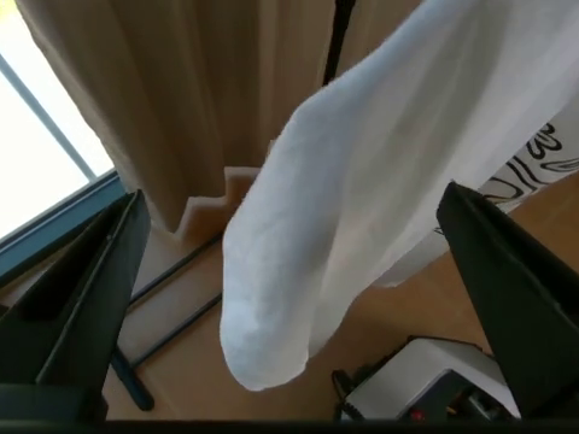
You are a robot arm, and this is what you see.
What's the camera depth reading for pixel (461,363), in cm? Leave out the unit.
95

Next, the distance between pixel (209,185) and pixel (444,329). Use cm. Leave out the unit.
87

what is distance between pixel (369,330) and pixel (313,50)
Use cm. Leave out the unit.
84

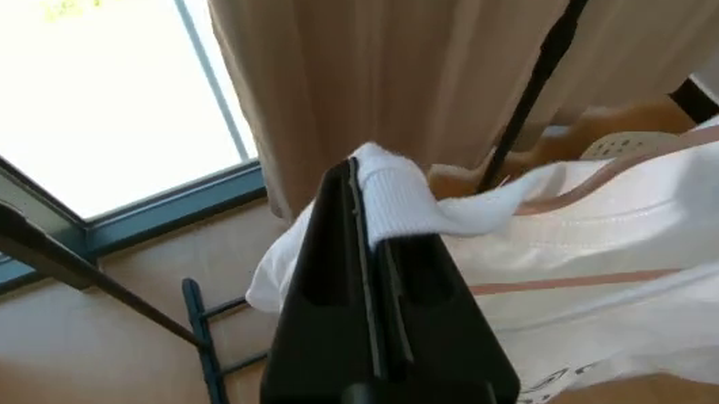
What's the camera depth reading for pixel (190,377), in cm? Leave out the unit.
119

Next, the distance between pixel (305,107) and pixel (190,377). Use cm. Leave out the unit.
80

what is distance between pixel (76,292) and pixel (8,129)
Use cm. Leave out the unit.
55

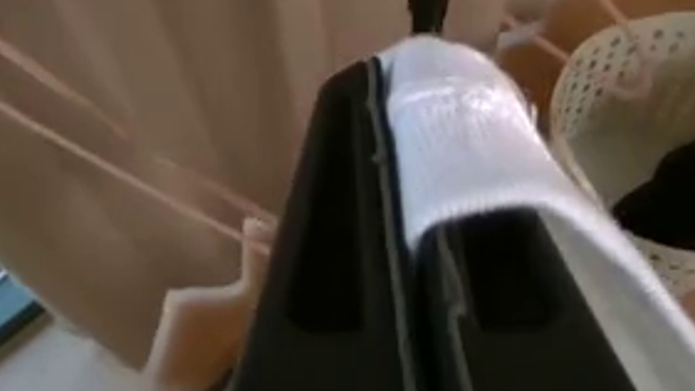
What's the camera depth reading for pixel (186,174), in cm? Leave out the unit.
110

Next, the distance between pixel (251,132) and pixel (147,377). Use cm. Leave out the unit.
50

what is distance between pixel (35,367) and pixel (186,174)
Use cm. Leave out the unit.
53

